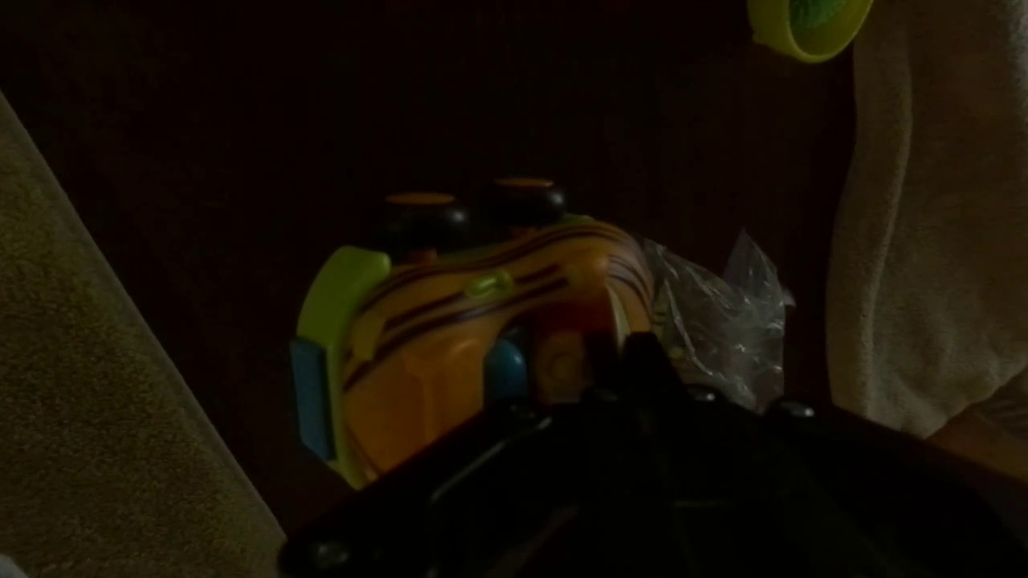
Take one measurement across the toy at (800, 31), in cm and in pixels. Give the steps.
True size: about 5.1 cm
Opposite edges: (754, 31), (858, 31)
Size in the image = 858 - 754 = 104 px
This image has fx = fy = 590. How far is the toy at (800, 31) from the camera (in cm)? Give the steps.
Distance = focal length * true size / size in the image = 590 * 5.1 / 104 = 28.9 cm
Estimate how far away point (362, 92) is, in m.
0.225
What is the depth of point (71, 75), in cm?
18.2
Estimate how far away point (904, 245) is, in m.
0.443
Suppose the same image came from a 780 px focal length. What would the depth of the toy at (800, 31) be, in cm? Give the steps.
Distance = focal length * true size / size in the image = 780 * 5.1 / 104 = 38.2 cm
